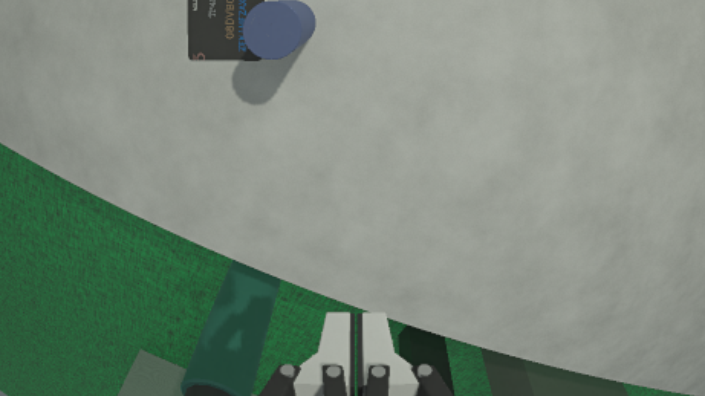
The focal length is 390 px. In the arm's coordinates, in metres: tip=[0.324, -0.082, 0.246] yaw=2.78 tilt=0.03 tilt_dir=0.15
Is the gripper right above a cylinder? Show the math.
Cylinder: pixel (277, 28)
Spot straight below the gripper: (362, 165)
Offset right in the image ≈ -0.043 m
Offset up in the image ≈ 0.101 m
Image right, in the arm's axes = (cos(yaw), sin(yaw)) = (cos(2.78), sin(2.78)) = (-0.935, 0.354)
Image up, in the arm's axes = (-sin(yaw), cos(yaw)) = (-0.354, -0.935)
Move = offset right × image right + offset up × image up = -0.043 × (-0.935, 0.354) + 0.101 × (-0.354, -0.935) = (0.004, -0.110) m
New position = tip + move = (0.324, -0.082) + (0.004, -0.110) = (0.328, -0.192) m
Length of the move = √(0.004² + (-0.110)²) = 0.110 m
Lined up (within 0.02 m)? 0.110 ≥ 0.02, so no
